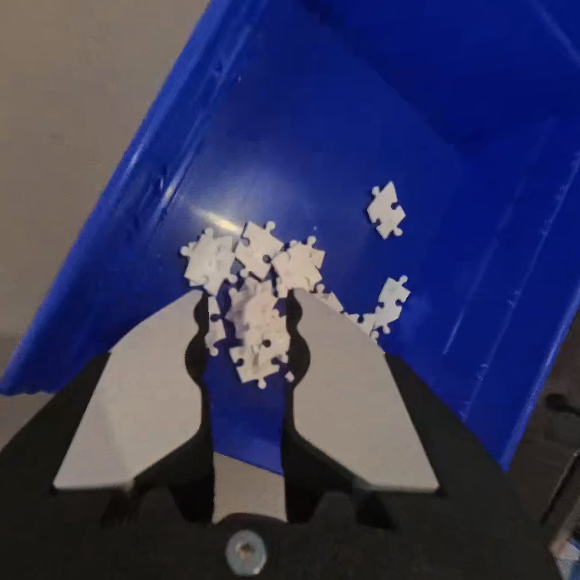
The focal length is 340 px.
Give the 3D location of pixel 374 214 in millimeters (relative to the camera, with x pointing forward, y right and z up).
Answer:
(259, 57, 53)

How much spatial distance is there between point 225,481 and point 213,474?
0.013m

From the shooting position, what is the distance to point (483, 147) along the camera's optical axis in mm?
296

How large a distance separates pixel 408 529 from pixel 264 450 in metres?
0.138

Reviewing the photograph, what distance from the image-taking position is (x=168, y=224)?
0.199 meters

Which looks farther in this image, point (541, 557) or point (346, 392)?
point (346, 392)

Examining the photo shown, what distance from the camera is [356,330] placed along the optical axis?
105 mm

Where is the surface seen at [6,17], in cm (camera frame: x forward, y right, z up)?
(16.8, -14.6, 13.8)

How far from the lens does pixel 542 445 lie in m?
1.032

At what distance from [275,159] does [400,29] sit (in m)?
0.112

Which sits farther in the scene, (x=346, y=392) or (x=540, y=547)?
(x=346, y=392)

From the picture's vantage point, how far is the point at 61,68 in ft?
0.584

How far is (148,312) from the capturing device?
19.3cm

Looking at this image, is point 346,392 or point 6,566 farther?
point 346,392

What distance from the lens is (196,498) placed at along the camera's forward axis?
203 mm

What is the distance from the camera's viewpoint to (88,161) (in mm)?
183

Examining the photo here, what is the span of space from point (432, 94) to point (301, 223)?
0.137 m

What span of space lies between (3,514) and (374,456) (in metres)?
0.067

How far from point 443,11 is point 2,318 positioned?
30.6 cm

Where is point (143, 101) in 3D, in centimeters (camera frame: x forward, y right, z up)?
(19.6, -8.7, 10.8)

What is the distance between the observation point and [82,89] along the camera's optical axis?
18.2 centimetres
